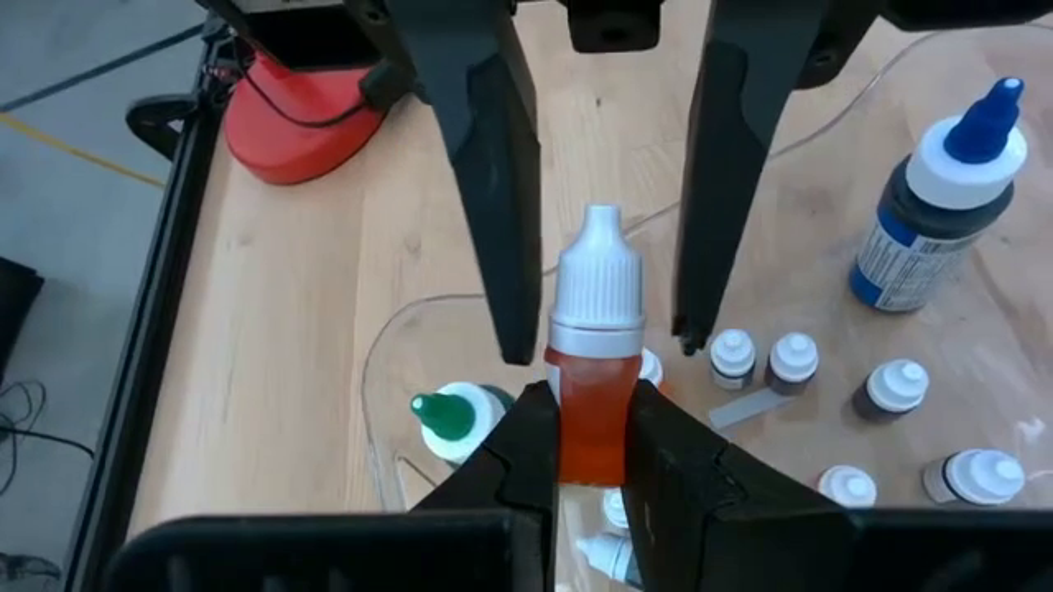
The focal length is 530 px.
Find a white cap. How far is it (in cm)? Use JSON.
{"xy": [598, 309], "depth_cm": 9.2}
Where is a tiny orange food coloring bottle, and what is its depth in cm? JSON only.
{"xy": [594, 351], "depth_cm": 9.2}
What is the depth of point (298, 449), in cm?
31.6
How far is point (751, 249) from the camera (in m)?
0.276
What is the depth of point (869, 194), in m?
0.266
